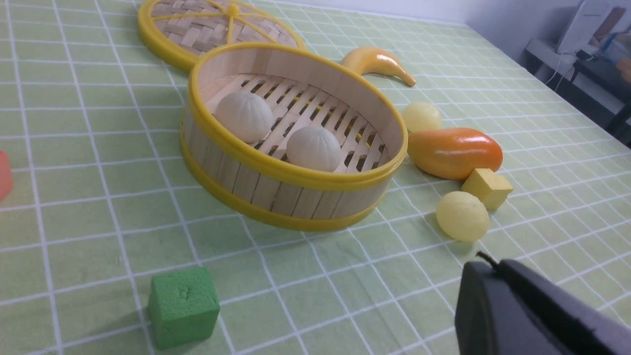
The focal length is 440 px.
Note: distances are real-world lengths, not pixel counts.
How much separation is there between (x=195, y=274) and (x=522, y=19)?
3.983 ft

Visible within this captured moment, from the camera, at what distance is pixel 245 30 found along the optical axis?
580 millimetres

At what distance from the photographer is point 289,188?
36.0 cm

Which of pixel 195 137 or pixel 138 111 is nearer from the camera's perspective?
pixel 195 137

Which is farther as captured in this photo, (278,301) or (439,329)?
(439,329)

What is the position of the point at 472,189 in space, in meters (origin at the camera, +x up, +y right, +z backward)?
(-0.007, 0.176, -0.511)

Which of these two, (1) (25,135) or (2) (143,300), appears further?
(1) (25,135)

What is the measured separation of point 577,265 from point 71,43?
0.61 m

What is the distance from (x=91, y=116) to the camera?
1.348 ft

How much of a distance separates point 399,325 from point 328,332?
62mm

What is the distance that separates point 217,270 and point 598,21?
1.36m

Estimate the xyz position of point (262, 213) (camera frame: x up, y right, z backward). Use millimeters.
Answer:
(-26, -48, -380)

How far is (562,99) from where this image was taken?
916mm

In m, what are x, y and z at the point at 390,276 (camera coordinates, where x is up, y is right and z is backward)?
(-0.081, 0.063, -0.389)

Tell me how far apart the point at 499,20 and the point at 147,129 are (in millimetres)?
1022

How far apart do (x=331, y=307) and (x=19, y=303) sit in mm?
206

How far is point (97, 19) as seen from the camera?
21.13 inches

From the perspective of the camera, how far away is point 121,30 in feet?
1.77

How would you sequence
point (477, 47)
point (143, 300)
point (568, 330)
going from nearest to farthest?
1. point (568, 330)
2. point (143, 300)
3. point (477, 47)

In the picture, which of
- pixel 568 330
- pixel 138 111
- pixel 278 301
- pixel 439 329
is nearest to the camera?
pixel 568 330

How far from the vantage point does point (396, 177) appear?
0.50 metres

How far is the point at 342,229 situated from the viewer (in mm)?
413

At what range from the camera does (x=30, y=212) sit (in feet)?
1.04
